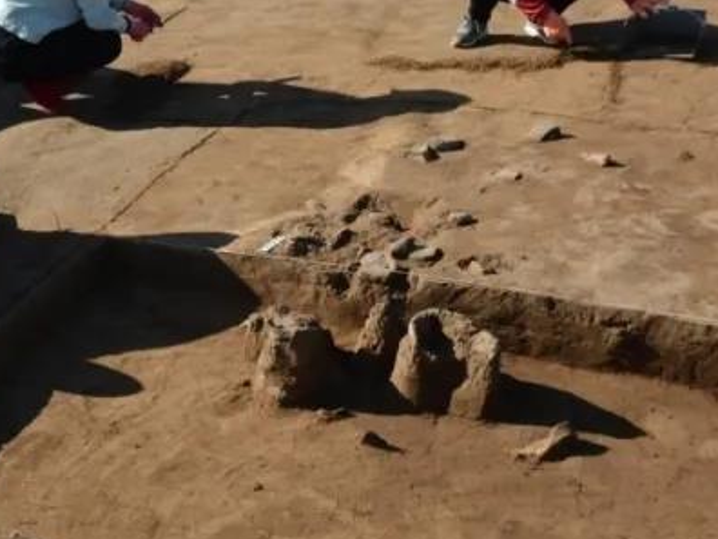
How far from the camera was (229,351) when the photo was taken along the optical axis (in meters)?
4.04

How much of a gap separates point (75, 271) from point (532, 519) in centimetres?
171

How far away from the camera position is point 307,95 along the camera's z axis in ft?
18.1

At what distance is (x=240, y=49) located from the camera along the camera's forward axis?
6148mm

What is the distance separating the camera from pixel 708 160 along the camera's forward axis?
4686mm

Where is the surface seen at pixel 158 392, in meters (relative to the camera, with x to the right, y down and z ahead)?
(-0.56, 0.34, 3.86)

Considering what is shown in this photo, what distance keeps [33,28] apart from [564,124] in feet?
6.85

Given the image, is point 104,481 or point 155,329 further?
point 155,329

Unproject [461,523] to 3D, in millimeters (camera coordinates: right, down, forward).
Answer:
(238, 595, 3287)

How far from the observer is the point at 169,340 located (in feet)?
13.5

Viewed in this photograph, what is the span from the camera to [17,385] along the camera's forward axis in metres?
3.92

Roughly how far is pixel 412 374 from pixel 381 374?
193 mm

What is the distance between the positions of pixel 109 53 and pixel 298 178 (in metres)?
1.31

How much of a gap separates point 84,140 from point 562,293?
213 centimetres

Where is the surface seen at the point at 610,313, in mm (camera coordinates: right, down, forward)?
(670, 118, 3794)

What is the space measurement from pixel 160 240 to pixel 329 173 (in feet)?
2.33

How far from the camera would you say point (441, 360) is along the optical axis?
12.2 ft

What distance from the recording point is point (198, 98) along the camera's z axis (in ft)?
18.3

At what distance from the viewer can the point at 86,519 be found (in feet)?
10.9
